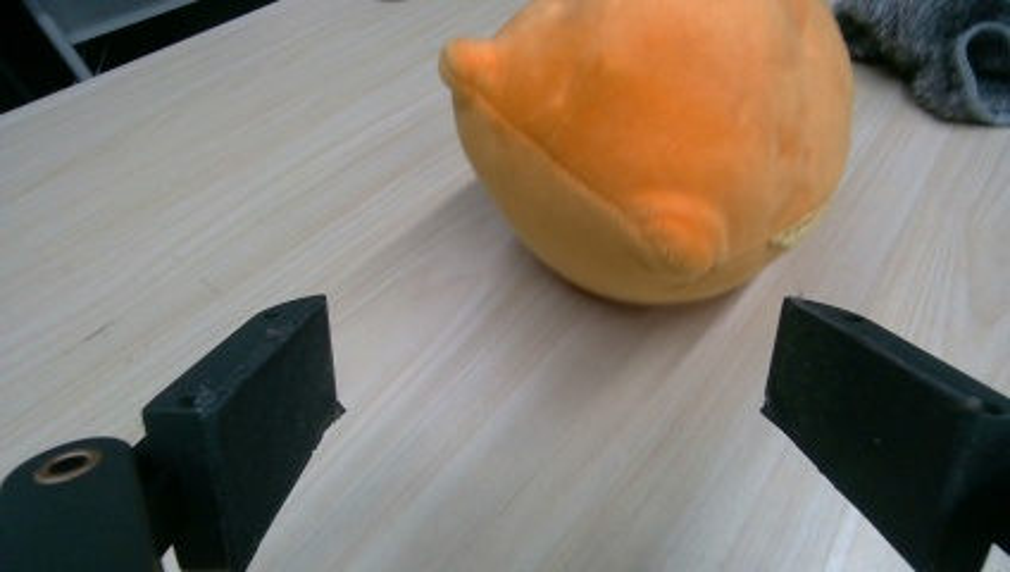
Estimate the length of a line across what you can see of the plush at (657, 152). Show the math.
Physical size ≈ 12.3 cm
Edge pixels: (465, 152), (846, 152)
Size in the image = 846 − 465 = 381 px
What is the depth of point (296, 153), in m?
0.295
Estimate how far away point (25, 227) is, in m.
0.271
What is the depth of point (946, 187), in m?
0.236
